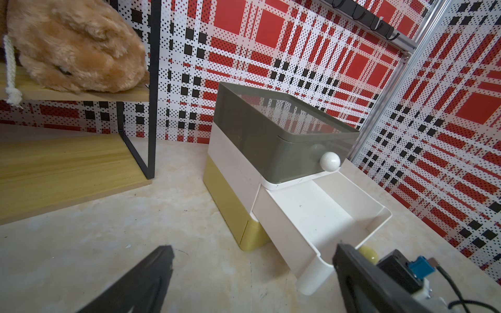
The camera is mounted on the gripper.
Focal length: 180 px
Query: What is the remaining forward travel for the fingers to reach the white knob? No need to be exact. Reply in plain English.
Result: About 7 in, forward only.
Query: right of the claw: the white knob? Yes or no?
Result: Yes
